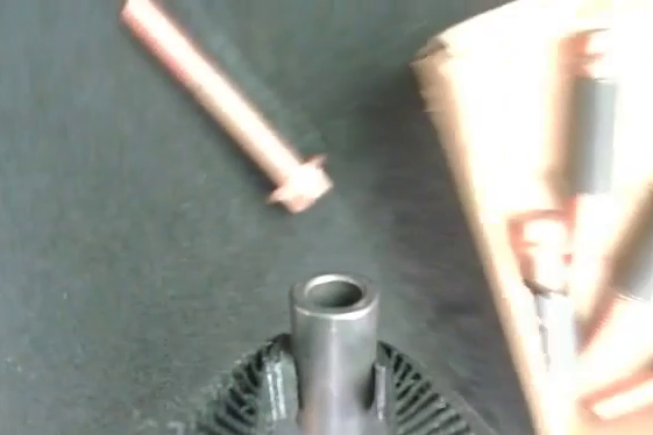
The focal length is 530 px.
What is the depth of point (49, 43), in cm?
16.0
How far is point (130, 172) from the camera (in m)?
0.17
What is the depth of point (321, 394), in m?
0.12
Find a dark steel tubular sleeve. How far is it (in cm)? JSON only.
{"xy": [332, 350], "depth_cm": 11.8}
